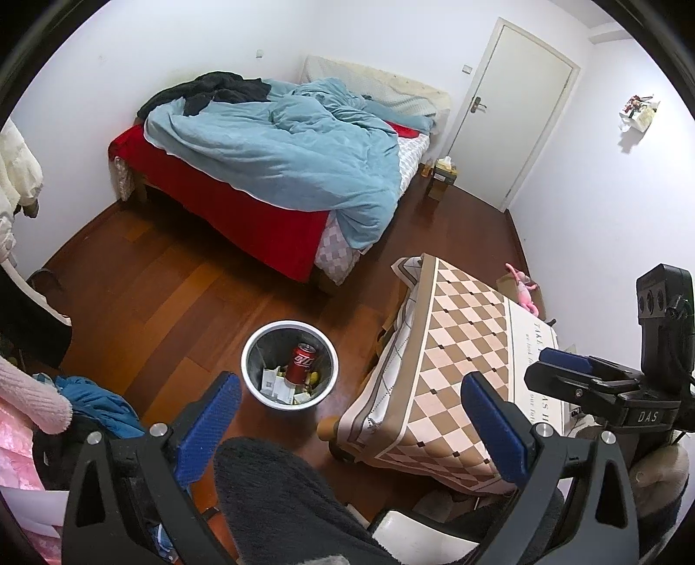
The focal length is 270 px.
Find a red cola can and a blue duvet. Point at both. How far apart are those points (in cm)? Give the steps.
Red cola can: pixel (305, 353), depth ~ 71.2 cm
Blue duvet: pixel (309, 150), depth ~ 81.4 cm
Offset across the image ~ 66.0 cm
Depth offset = 81.4 - 71.2 = 10.2 cm
Total distance = sqrt(offset across the image**2 + depth offset**2) = sqrt(66.0**2 + 10.2**2) = 66.8 cm
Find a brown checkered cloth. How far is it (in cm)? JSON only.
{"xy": [423, 432], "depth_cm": 44.6}
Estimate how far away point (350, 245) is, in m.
0.831
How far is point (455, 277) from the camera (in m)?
0.767
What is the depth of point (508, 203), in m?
2.436
